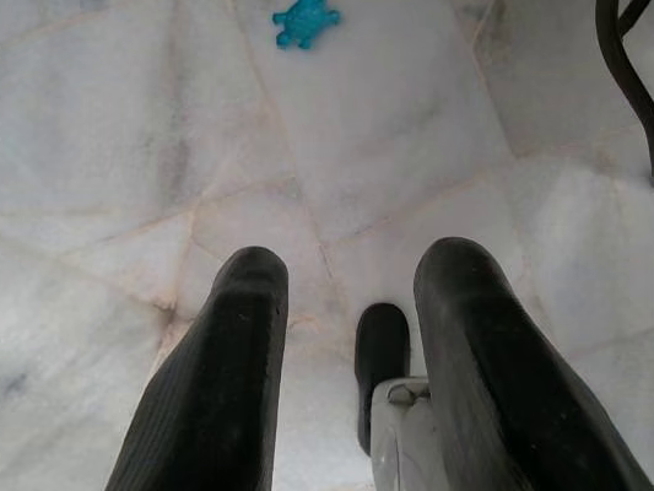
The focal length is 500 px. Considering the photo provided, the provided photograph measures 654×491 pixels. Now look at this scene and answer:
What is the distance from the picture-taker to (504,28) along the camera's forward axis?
67.5 cm

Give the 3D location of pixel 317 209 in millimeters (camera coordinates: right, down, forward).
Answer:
(-12, -48, 650)

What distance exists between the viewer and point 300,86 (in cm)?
65.8

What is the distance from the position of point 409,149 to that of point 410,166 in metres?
0.023

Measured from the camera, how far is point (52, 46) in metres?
0.651

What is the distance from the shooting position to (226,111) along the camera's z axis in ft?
2.143

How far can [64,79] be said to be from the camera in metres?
0.650

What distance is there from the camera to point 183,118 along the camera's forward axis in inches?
25.64

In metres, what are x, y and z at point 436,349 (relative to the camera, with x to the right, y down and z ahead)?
(0.019, 0.018, 0.087)

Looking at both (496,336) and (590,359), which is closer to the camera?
(496,336)

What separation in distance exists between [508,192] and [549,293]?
5.74 inches

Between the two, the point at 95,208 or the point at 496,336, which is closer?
the point at 496,336

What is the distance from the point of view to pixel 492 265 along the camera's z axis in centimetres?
9.1

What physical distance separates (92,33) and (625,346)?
32.75 inches

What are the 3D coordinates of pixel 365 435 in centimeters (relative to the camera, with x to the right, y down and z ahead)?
(4.9, 24.1, 62.9)

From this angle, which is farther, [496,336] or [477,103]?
[477,103]

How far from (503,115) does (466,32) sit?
127 millimetres

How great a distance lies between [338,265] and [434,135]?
0.219m

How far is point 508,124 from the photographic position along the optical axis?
2.186 ft

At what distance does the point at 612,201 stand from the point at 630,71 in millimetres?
191

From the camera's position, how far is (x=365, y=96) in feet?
2.166
